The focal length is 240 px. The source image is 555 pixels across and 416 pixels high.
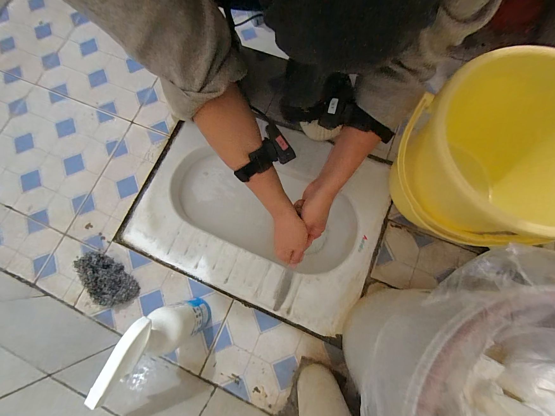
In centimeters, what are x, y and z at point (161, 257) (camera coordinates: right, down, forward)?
(-24.9, 10.7, 50.6)

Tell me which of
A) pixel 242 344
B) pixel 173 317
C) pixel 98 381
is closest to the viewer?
pixel 98 381

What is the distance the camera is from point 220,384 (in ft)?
1.46

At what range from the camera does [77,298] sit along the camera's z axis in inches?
19.34

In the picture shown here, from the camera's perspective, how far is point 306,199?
43.9cm

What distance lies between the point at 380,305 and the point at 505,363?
0.15m

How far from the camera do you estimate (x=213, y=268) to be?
0.50 metres

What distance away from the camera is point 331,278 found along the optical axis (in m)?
0.48

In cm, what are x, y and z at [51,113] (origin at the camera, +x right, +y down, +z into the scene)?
(-55.1, -23.1, 57.6)

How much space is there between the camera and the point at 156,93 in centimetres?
57.4

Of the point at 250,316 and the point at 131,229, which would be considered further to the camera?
the point at 131,229

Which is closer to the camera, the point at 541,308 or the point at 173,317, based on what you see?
the point at 541,308

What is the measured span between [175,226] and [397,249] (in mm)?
475

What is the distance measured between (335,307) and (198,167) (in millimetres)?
451

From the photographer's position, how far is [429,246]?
480mm

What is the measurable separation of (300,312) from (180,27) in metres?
0.48

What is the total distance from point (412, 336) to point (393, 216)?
0.34 meters

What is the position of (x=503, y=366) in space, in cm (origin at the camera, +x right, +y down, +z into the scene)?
(21.5, 15.0, 22.5)

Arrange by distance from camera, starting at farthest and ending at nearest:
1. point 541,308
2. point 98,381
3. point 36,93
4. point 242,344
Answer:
point 36,93 → point 242,344 → point 98,381 → point 541,308

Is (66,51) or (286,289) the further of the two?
(66,51)

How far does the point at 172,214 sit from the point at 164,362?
0.29 metres

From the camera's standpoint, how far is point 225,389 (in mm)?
442

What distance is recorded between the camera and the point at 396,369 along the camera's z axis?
0.652ft
